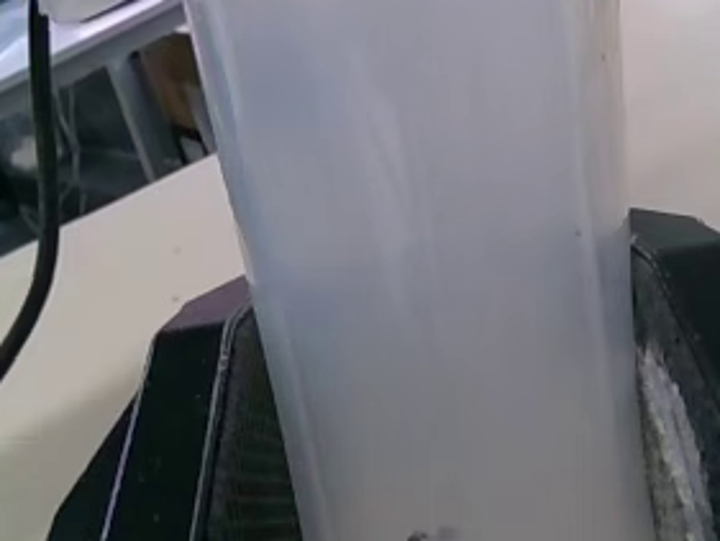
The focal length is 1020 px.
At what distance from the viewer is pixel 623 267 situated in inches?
3.24

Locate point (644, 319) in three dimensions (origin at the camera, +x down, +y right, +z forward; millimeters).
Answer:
(4, 23, 81)

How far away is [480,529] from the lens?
0.274ft

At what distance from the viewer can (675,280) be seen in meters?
0.08

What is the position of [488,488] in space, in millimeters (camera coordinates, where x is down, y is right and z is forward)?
(18, 10, 82)

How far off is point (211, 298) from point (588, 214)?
0.106 ft

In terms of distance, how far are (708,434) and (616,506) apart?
21mm

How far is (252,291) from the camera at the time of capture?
0.279ft

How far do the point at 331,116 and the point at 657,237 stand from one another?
0.03 meters

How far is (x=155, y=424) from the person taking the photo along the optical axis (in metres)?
0.07

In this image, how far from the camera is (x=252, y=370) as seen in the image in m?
0.08

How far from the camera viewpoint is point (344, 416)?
3.21 inches

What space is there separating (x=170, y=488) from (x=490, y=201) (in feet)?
0.10

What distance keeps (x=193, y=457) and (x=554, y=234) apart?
0.03m

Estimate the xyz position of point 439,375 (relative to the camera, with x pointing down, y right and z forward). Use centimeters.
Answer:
(0.8, 0.6, 7.9)

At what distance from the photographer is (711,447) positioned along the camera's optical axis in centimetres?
6.6

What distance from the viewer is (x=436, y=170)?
0.247 ft
